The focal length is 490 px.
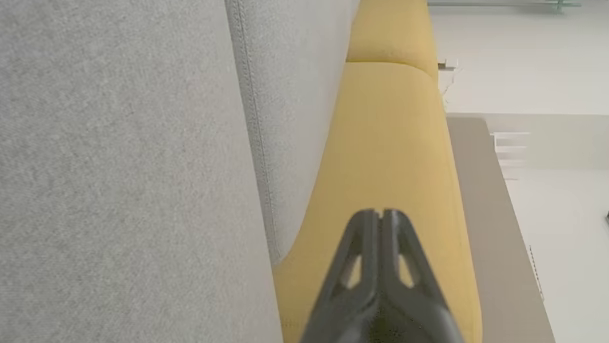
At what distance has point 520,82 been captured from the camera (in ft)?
7.268

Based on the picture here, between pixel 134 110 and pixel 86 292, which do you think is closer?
pixel 86 292

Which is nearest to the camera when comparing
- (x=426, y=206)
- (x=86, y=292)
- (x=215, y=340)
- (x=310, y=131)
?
(x=86, y=292)

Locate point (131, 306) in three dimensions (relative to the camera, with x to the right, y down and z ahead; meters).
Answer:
(-0.080, 0.064, 0.240)

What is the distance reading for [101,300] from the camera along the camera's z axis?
0.722 feet

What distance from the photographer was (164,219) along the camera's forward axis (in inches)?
10.71

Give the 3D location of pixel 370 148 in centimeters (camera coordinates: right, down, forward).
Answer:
(16.2, -5.6, 119.0)

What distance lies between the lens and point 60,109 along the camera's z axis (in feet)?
0.639

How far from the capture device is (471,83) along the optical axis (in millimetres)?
2228

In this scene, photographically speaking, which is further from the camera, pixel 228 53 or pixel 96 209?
pixel 228 53

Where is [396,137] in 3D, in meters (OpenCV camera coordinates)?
(0.235, -0.087, 1.232)

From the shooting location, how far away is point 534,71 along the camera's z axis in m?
2.308

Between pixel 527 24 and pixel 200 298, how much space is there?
10.379 feet

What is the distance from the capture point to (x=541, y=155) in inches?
79.82

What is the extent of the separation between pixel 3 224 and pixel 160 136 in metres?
0.107

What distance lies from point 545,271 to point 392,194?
88.0cm

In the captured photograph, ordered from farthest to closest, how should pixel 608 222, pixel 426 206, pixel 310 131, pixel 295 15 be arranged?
pixel 608 222
pixel 426 206
pixel 310 131
pixel 295 15

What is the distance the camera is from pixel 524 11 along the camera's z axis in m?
3.153

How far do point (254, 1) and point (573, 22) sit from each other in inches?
120.09

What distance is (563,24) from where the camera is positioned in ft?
9.534

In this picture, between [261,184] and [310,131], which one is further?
[310,131]

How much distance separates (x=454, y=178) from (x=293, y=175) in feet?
1.810

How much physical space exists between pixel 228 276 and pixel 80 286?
0.547 feet
